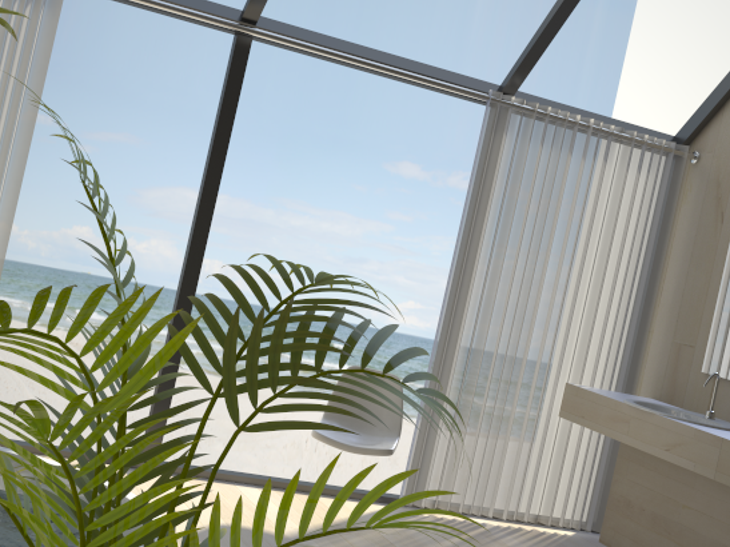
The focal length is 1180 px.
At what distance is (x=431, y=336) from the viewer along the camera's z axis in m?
16.3

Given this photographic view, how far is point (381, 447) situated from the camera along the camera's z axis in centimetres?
510

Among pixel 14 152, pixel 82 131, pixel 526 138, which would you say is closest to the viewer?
pixel 14 152

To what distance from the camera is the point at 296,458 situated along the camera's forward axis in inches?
636

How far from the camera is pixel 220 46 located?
15622mm

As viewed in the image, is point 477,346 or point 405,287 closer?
point 477,346

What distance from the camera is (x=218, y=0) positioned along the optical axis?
1556cm

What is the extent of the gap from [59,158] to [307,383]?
14.0 meters

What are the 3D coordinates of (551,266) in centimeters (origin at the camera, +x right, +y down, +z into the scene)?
(94, -4, 600)

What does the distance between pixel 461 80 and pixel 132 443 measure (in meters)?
4.25

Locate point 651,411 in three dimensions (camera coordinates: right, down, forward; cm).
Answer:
(127, 61, 532)

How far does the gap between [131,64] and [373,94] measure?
326 centimetres

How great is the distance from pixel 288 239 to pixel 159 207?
179 cm

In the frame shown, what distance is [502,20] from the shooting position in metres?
16.2

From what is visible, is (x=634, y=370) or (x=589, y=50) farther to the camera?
(x=589, y=50)

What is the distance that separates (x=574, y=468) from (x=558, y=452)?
0.11 m

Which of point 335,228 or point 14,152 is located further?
point 335,228

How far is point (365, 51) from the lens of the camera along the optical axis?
5630 mm

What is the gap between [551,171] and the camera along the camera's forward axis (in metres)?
5.93

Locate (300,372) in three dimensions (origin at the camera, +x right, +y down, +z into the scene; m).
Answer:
(-0.87, 1.35, 16.11)

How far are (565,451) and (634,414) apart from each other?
2.43 ft

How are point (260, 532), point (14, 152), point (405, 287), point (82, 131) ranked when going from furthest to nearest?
point (405, 287), point (82, 131), point (14, 152), point (260, 532)

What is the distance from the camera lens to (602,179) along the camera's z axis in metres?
6.03
